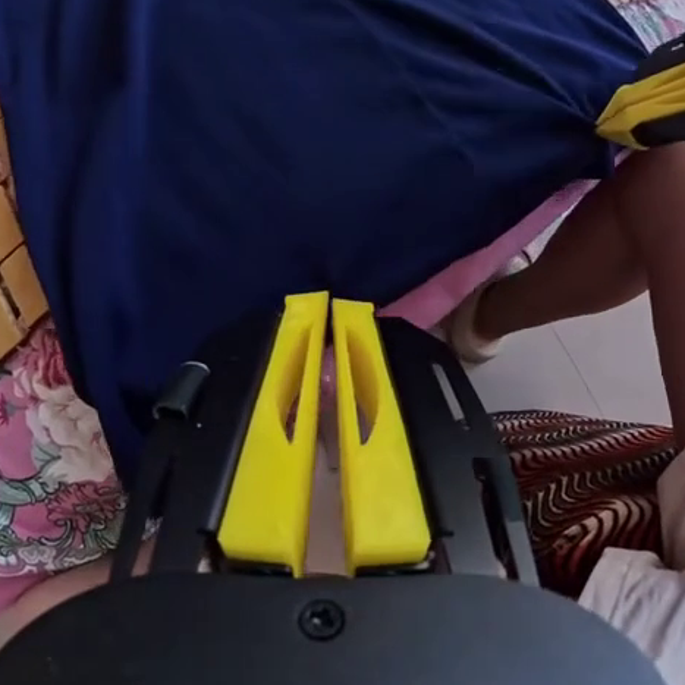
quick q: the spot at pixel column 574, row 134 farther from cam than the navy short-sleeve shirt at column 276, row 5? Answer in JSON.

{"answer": true}

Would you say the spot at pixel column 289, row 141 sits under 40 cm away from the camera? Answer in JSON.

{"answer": true}

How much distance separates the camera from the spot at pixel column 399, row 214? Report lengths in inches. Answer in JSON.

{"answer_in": 7.9}

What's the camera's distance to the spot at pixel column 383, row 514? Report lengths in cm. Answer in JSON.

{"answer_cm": 7.0}

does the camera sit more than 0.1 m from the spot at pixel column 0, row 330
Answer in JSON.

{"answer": true}

